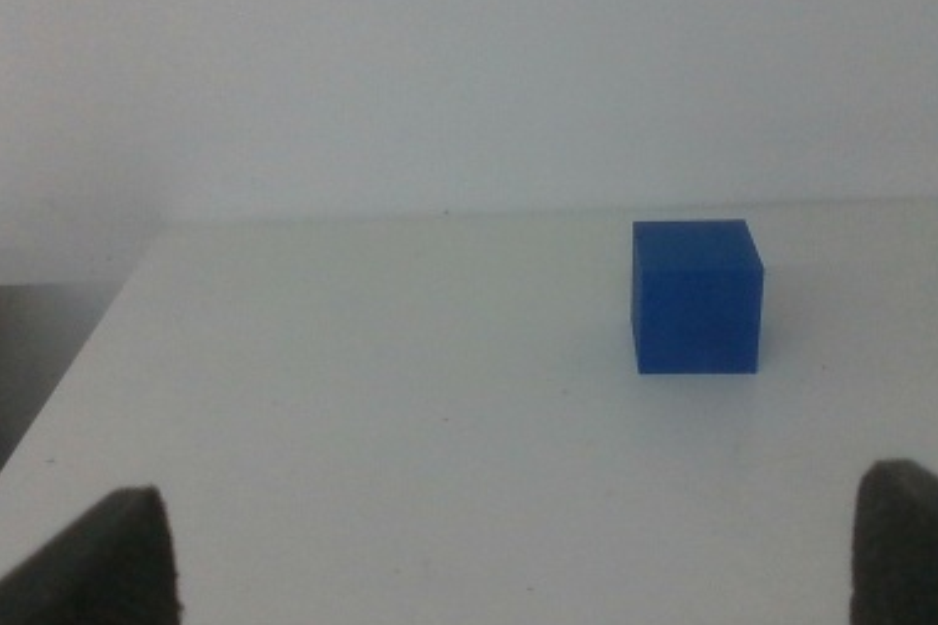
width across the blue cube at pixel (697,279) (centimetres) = 5.3
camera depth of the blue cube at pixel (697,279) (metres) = 0.461
